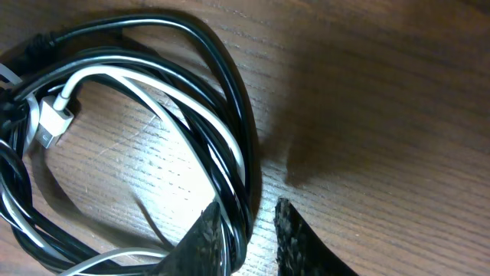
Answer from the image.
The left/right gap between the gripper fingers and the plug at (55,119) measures 0.08 m left.
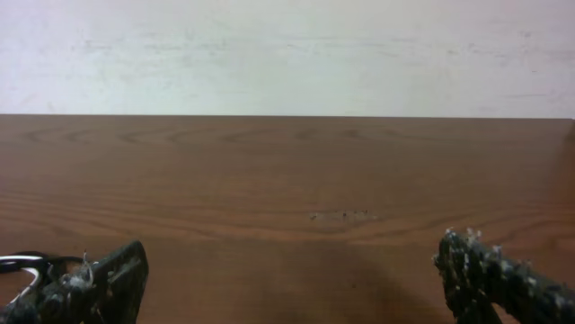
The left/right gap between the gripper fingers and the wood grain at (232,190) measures 0.07 m left.
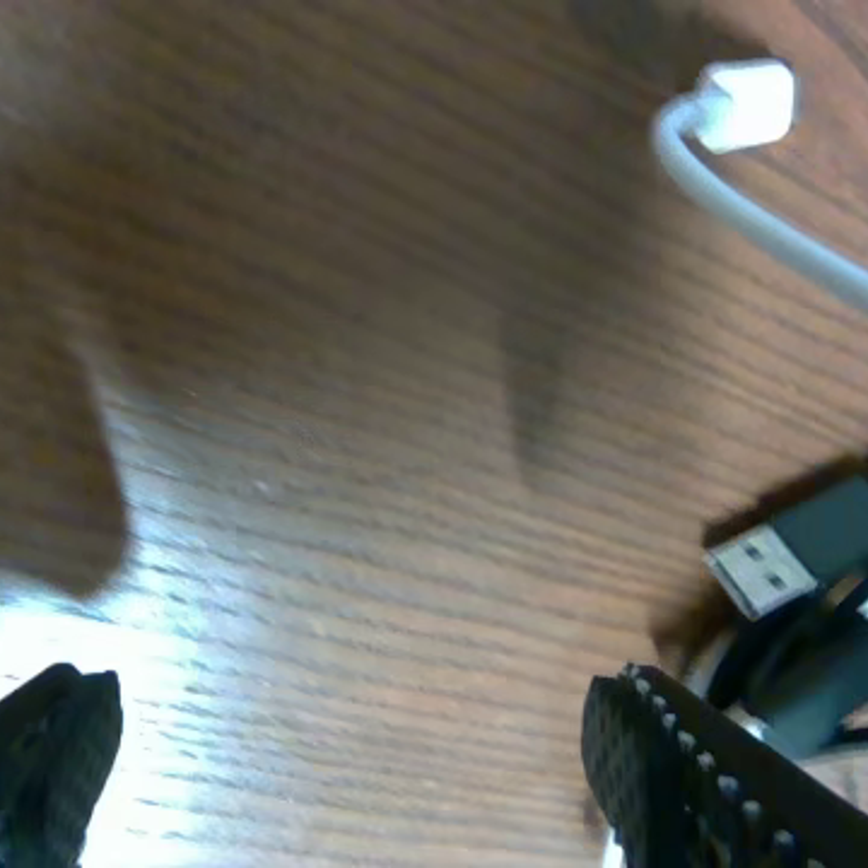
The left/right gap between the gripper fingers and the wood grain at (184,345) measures 0.02 m left.
